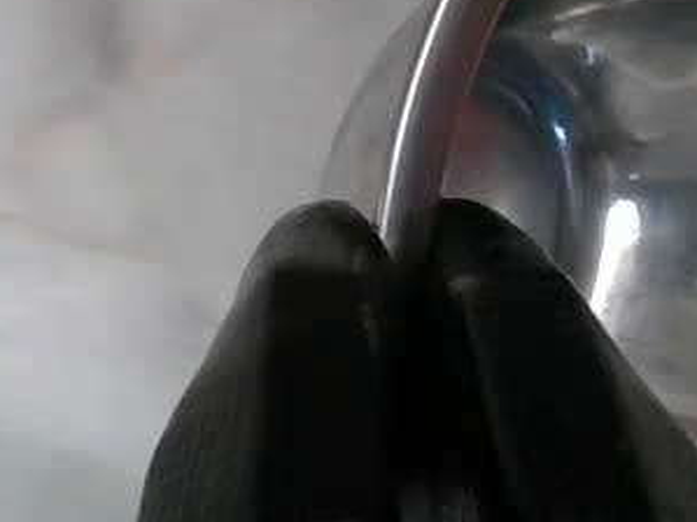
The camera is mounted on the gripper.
Input: The steel bowl located at 660,147 is how far from the spot at pixel 639,45?
Output: approx 22 millimetres
Input: delta depth the spot at pixel 586,262 vs the spot at pixel 430,171?
Output: Roughly 97 millimetres.
Input: From where this photo was taken, how far away is the steel bowl located at 660,147?
Output: The steel bowl located at 660,147 sits about 178 millimetres away.
Input: please estimate depth for the spot at pixel 493,250
Output: Depth: 83 millimetres.
Input: Quick one: depth of the spot at pixel 590,271?
Output: Maybe 185 millimetres.
Input: I need to know which is nearer the camera, the spot at pixel 639,45 or the spot at pixel 388,173.
Output: The spot at pixel 388,173 is the nearer one.
